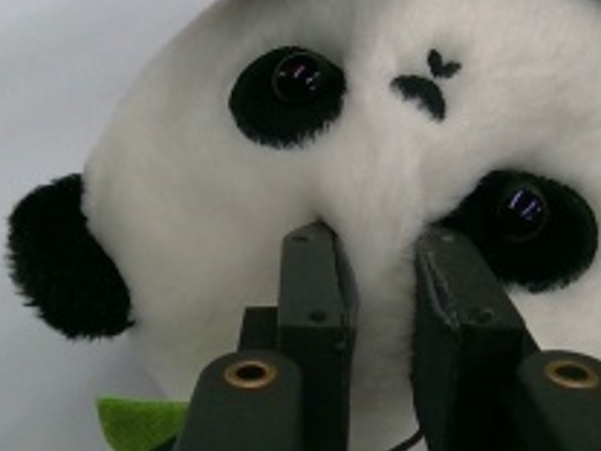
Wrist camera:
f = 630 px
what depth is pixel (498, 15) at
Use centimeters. Looks like 11.3 centimeters.
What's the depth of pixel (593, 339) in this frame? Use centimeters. Depth: 9.5 centimeters.
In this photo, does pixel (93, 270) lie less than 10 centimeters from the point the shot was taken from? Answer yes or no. No
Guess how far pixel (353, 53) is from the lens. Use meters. I'd say 0.119 meters.
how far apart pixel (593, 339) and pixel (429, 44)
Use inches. roughly 2.3 inches
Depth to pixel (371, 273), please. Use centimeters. It's 9.9 centimeters away.
